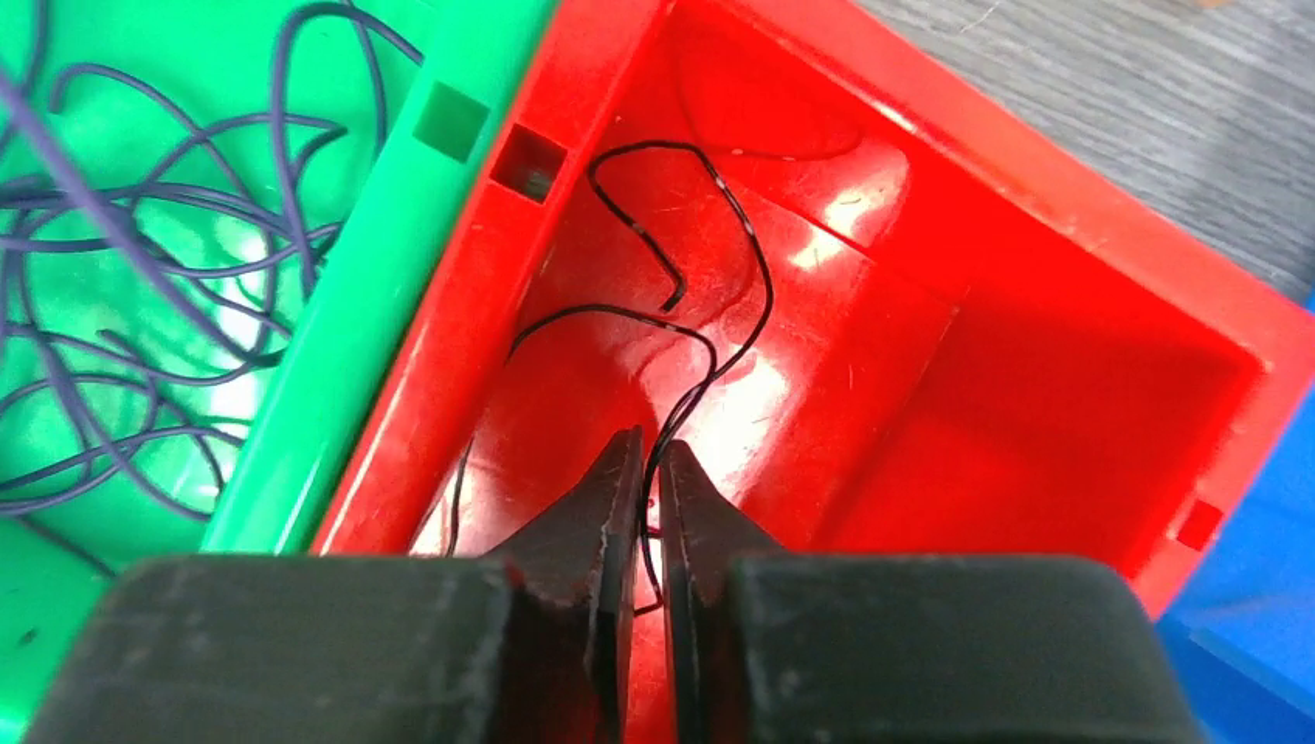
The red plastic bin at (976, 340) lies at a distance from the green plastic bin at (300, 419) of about 14.1 cm.
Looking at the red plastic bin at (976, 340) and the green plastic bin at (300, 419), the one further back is the red plastic bin.
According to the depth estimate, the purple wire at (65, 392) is 13.6 cm from the camera.
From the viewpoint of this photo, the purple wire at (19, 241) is 13.0 cm away.
